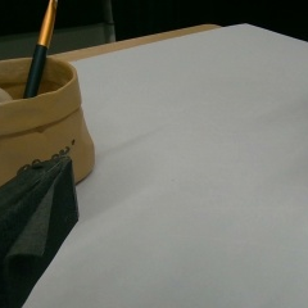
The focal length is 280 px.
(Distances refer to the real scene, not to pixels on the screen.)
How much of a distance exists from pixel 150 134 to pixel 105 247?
12.3 cm

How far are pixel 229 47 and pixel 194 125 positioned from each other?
259 mm

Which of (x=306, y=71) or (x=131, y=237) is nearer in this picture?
(x=131, y=237)

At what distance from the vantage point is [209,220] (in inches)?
7.33

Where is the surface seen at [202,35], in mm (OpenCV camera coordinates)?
(93, -226, 523)

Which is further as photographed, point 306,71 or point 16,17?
point 16,17

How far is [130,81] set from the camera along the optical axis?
0.359 meters

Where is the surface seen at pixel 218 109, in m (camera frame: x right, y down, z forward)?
(0.072, -0.049, 0.302)

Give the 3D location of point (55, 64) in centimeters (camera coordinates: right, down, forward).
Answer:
(-6.8, -6.3, 20.5)

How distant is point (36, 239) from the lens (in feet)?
0.231

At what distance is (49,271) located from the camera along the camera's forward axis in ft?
0.534

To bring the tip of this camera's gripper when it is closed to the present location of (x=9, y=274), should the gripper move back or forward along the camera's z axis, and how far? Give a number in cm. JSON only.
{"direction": "back", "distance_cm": 5.0}

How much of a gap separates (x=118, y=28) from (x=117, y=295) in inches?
72.85

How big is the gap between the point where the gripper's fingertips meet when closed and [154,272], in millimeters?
79

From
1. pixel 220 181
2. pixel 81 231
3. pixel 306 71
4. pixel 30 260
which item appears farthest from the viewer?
pixel 306 71

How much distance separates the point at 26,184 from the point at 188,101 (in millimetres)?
262

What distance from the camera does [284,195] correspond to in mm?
201

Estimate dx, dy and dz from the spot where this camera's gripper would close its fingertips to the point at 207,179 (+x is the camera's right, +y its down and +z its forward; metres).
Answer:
(0.020, 0.012, 0.106)

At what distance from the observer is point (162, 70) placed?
0.389 m

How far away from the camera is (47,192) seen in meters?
0.076

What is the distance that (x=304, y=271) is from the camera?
154mm

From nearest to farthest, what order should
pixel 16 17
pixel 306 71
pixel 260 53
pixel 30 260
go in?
pixel 30 260
pixel 306 71
pixel 260 53
pixel 16 17

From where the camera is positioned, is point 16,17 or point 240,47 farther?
point 16,17

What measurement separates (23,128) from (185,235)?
0.115 metres

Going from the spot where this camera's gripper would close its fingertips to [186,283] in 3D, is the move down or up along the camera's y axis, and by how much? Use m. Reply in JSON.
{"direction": "down", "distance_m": 0.064}

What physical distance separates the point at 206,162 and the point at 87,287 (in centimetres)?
13.0

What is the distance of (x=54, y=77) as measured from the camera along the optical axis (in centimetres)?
21.1
